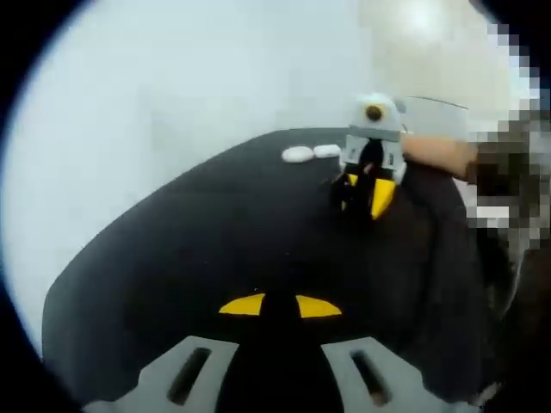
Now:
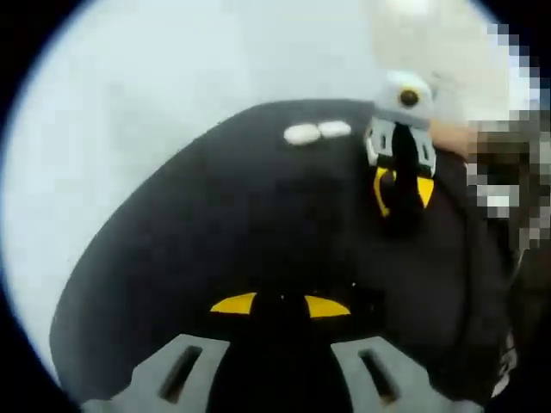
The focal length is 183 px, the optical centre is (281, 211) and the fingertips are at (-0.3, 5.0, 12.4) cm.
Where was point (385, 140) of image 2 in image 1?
[354, 152]
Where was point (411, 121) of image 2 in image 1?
[378, 133]
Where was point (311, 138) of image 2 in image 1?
[305, 158]
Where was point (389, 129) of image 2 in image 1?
[360, 143]
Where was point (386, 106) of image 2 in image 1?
[355, 122]
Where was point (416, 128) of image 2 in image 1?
[386, 141]
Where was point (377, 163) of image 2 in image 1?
[345, 171]
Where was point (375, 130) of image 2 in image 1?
[348, 145]
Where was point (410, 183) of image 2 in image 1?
[369, 185]
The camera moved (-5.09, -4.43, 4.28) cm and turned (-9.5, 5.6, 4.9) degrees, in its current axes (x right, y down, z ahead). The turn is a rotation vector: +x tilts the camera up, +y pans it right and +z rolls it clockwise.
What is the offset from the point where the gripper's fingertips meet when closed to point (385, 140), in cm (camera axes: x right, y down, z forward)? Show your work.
Match in image 1: (354, 152)
Lens distortion: too large to triangulate
Depth ≈ 17.7 cm
Right of the camera ≈ 12.2 cm
Down from the camera ≈ -8.4 cm
From the fingertips = (right, down, depth) − fingertips = (12.2, -8.4, 17.7) − (-0.3, 5.0, 12.4) = (12.5, -13.4, 5.3) cm
Is that point where the fingertips would close? no
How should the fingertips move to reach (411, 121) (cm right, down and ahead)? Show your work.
Match in image 1: (378, 133)
Lens distortion: too large to triangulate
Depth ≈ 16.3 cm
Right of the camera ≈ 16.4 cm
Down from the camera ≈ -11.3 cm
From the fingertips = (right, down, depth) − fingertips = (16.4, -11.3, 16.3) − (-0.3, 5.0, 12.4) = (16.7, -16.3, 3.9) cm
Is that point where the fingertips would close? no
